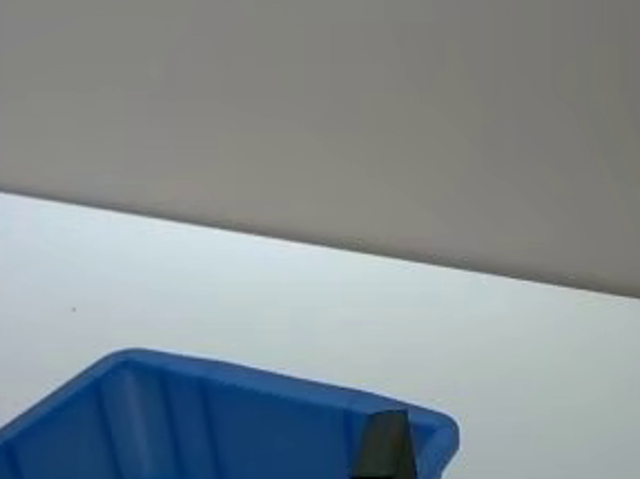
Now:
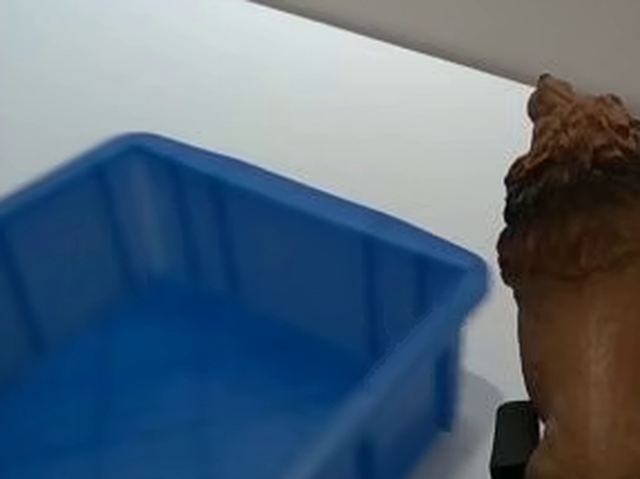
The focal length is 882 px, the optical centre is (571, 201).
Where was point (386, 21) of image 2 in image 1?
[329, 227]
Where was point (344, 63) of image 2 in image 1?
[295, 269]
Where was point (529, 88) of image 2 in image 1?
[466, 271]
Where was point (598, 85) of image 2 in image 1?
[528, 261]
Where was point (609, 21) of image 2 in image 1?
[530, 204]
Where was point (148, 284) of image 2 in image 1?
out of view
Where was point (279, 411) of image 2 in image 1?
out of view
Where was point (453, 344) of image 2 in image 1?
out of view
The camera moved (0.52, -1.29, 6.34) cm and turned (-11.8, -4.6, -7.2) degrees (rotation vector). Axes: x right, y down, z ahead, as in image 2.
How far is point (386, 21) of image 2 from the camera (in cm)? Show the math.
Match in image 1: (329, 227)
Lens distortion: small
Without the rotation = (329, 227) rotated by (11.8, 4.6, 7.2) degrees = (410, 19)
Parallax in x = 410 - 386 = 24 px
Pixels from centre = 410 - 571 = -161 px
Depth = (focal length · move right - pixels from centre · move ahead) / parallax = (882 · 0.52 - (-161) · 6.34) / 24 = (458.64 - (-1020.74)) / 24 = 1479.38 / 24 = 61.6 cm
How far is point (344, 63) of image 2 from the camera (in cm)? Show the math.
Match in image 1: (295, 269)
Lens distortion: small
Without the rotation = (295, 269) rotated by (11.8, 4.6, 7.2) degrees = (374, 57)
Parallax in x = 374 - 344 = 30 px
Pixels from centre = 374 - 571 = -197 px
Depth = (focal length · move right - pixels from centre · move ahead) / parallax = (882 · 0.52 - (-197) · 6.34) / 30 = (458.64 - (-1248.98)) / 30 = 1707.62 / 30 = 56.9 cm
